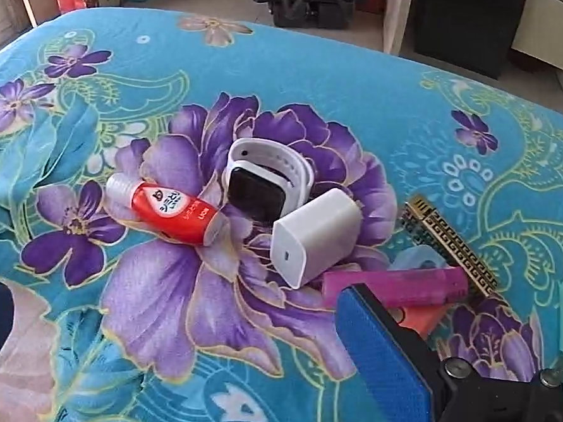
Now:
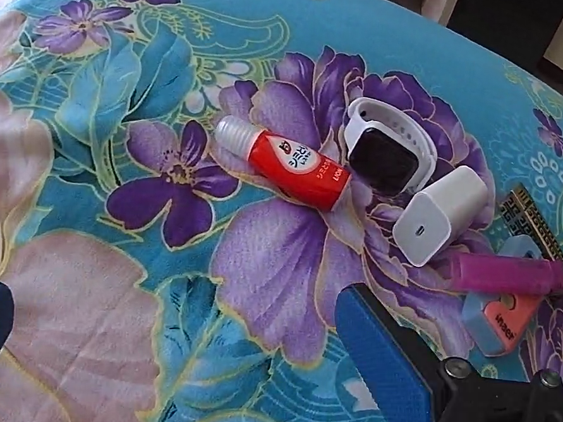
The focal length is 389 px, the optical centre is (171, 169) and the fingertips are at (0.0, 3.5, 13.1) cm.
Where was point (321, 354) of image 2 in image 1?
[190, 371]
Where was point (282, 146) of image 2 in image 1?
[155, 195]
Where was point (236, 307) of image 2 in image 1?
[117, 332]
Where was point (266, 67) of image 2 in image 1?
[161, 123]
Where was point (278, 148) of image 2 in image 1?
[152, 196]
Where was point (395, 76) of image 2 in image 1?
[290, 109]
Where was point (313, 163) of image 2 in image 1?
[181, 206]
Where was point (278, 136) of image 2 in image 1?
[154, 186]
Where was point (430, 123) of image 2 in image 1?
[323, 149]
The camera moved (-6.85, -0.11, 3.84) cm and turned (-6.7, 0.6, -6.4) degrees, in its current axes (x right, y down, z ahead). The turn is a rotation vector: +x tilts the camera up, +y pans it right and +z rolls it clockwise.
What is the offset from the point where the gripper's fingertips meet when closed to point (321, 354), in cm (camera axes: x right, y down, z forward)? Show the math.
Same point in image 1: (190, 371)
Lens distortion: too large to triangulate
Depth by eye ≈ 14.8 cm
Right of the camera ≈ 6.6 cm
Down from the camera ≈ 8.1 cm
Offset = (right, down, depth) - fingertips = (6.6, 8.1, 14.8) - (0.0, 3.5, 13.1) = (6.6, 4.6, 1.7) cm
Between the fingers? no
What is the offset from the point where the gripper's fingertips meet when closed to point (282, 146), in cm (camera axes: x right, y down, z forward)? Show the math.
Same point in image 1: (155, 195)
Lens distortion: small
Without the rotation = (155, 195) rotated by (6.7, -0.6, 6.4) degrees = (151, 147)
Parallax in x = 151 - 282 = -131 px
Pixels from centre = 151 - 171 = -20 px
Depth = (focal length * move right - pixels from centre * move ahead) / parallax = (389 * (-6.85) - (-20) * 3.84) / (-131) = (-2664.65 - (-76.8)) / (-131) = -2587.85 / (-131) = 19.8 cm
Right of the camera ≈ 5.8 cm
Down from the camera ≈ -1.2 cm
Offset = (right, down, depth) - fingertips = (5.8, -1.2, 19.8) - (0.0, 3.5, 13.1) = (5.8, -4.7, 6.7) cm
Between the fingers? no
